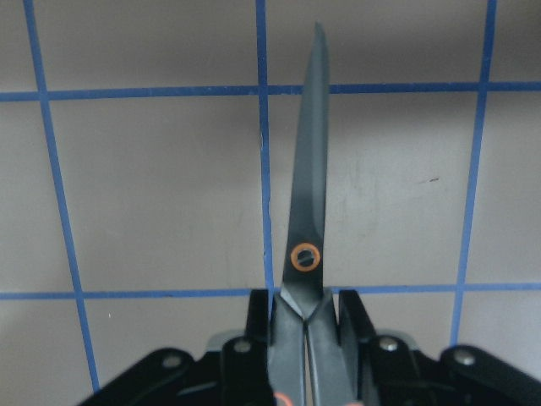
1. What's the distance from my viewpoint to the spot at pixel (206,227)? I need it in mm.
Around 462 mm.
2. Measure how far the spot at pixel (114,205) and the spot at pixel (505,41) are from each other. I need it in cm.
Roughly 46.7 cm in a straight line.
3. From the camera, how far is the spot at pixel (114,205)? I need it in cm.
It's roughly 45.6 cm from the lens.
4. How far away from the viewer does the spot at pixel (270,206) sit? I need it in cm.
Maybe 45.5 cm.
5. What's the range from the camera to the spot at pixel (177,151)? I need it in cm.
It's about 44.0 cm away.
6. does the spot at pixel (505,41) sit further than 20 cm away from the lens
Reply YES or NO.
YES
